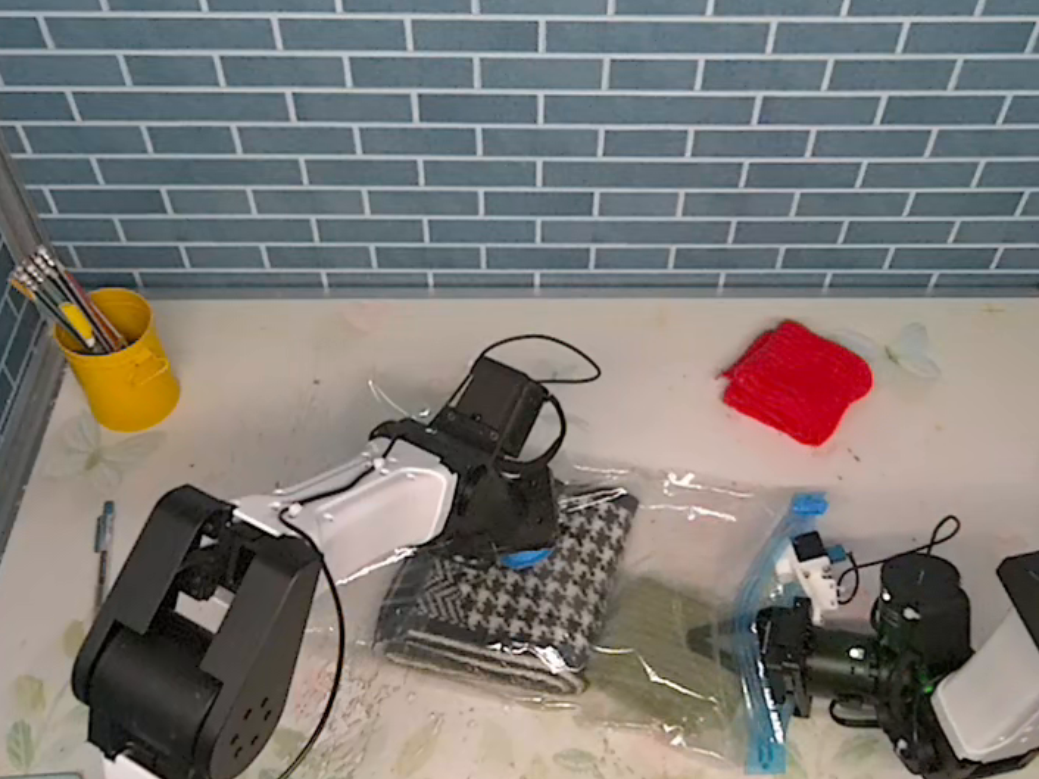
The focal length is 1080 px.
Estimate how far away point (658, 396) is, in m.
1.15
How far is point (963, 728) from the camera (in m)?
0.73
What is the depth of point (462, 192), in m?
1.16
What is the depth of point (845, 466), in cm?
109.0
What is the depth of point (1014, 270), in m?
1.26
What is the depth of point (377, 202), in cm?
117.1
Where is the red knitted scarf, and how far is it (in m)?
(795, 380), 1.102 m
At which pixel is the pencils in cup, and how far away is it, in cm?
(44, 280), 101.8 cm
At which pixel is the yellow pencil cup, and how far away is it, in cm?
(133, 389), 105.7 cm
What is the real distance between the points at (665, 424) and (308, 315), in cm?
41.9
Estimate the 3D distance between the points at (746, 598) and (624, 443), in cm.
24.9
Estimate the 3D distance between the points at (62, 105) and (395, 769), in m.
0.71
